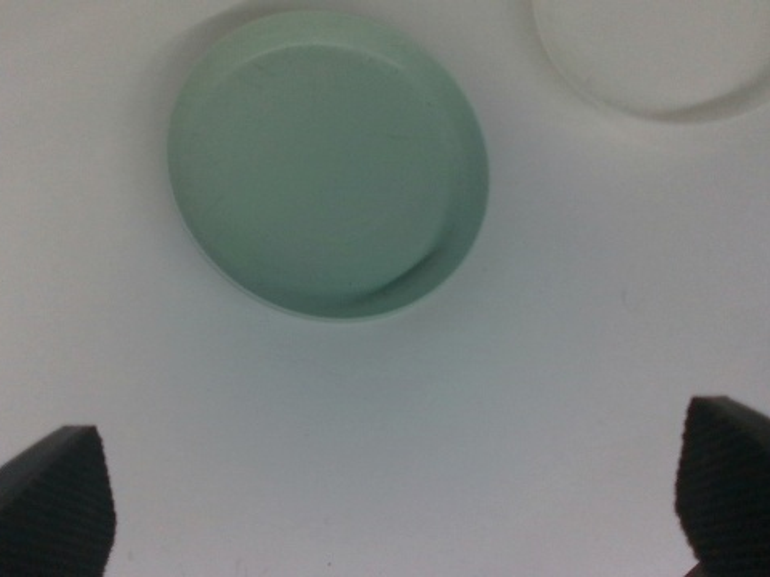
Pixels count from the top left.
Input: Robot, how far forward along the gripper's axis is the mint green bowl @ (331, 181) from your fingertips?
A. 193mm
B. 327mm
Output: B. 327mm
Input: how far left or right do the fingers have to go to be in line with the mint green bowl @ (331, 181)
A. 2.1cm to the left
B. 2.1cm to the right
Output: A. 2.1cm to the left
